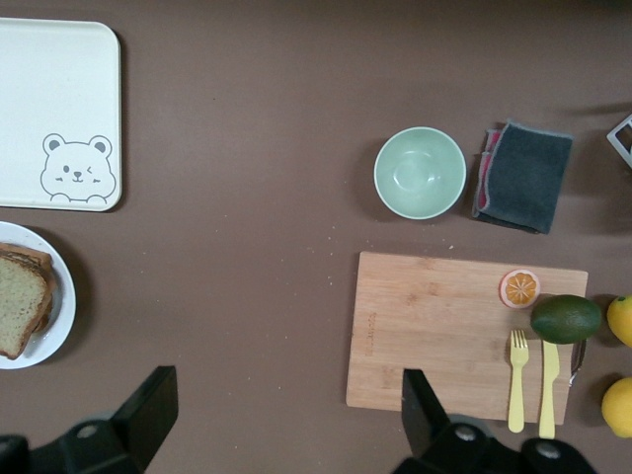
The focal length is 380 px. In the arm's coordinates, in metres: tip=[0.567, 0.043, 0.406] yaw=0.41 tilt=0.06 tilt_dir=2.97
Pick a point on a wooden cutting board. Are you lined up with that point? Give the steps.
Wooden cutting board: pixel (431, 315)
Going straight down, the gripper lands at: (322, 255)
Gap right in the image ≈ 0.158 m
Gap up in the image ≈ -0.088 m
Image right, in the arm's axes = (cos(yaw), sin(yaw)) = (cos(0.41), sin(0.41)) = (0.917, 0.399)
Image up, in the arm's axes = (-sin(yaw), cos(yaw)) = (-0.399, 0.917)
Move = gap right · image right + gap up · image up = 0.158 · (0.917, 0.399) + (-0.088) · (-0.399, 0.917) = (0.180, -0.018) m
New position = tip + move = (0.567, 0.043) + (0.180, -0.018) = (0.747, 0.025) m
Length of the move = √(0.180² + (-0.018)²) = 0.181 m
Lined up (within 0.02 m)? 0.181 ≥ 0.02, so no
